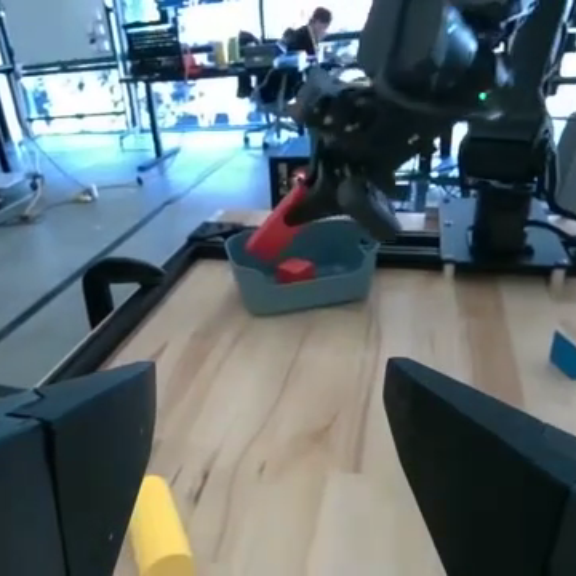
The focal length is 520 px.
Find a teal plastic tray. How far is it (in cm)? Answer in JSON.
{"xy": [335, 245], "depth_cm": 60.0}
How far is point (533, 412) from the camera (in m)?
0.380
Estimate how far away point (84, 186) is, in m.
3.954
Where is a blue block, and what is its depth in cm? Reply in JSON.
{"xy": [570, 359], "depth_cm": 41.3}
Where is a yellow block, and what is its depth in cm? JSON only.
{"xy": [157, 528], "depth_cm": 29.3}
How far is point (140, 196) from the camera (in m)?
3.807
